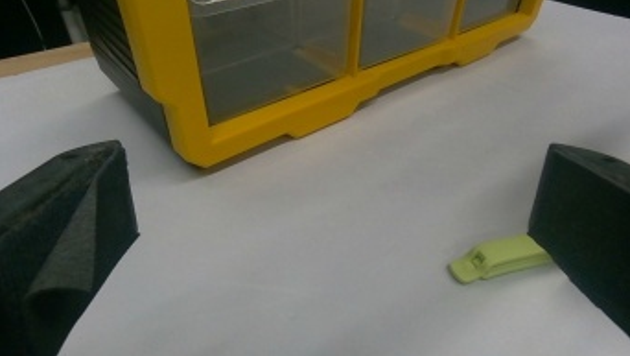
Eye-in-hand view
How far away does the organizer located at (x=319, y=43) sit from the point where this was shot? [meters] Answer: 0.259m
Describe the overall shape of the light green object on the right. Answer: Long and narrow
How far is the surface at (x=540, y=39) to the surface at (x=61, y=205)? [meters] Answer: 0.492m
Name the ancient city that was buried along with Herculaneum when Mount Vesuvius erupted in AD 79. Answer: Pompeii
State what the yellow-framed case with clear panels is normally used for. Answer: It is normally used for storing and sorting small items.
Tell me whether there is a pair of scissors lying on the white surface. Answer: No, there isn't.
checking depth order, the surface at (x=417, y=170) or the green strip located at (x=498, y=261) nearer the camera? Answer: The green strip located at (x=498, y=261)
